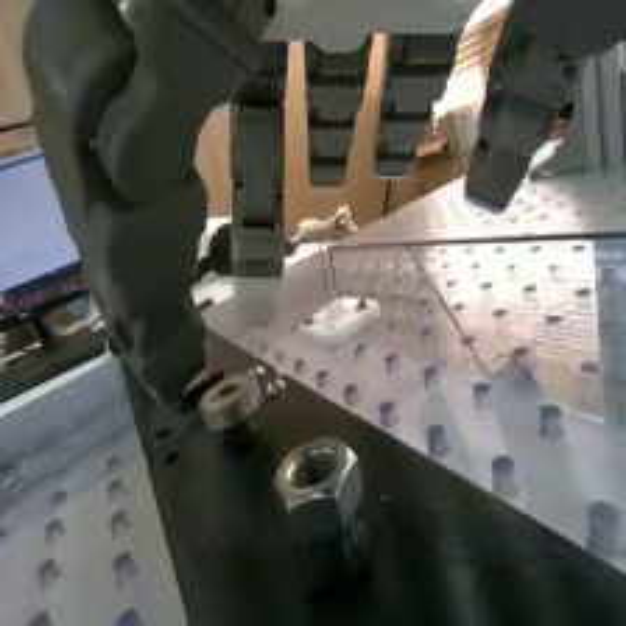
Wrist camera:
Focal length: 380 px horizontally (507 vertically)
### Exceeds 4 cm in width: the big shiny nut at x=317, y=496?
Nope.

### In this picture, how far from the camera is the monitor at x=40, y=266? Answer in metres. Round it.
Close to 0.85 m.

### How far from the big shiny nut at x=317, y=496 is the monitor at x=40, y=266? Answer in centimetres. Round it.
Just about 99 cm.

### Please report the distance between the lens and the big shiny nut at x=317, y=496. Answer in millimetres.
The big shiny nut at x=317, y=496 sits about 82 mm away.

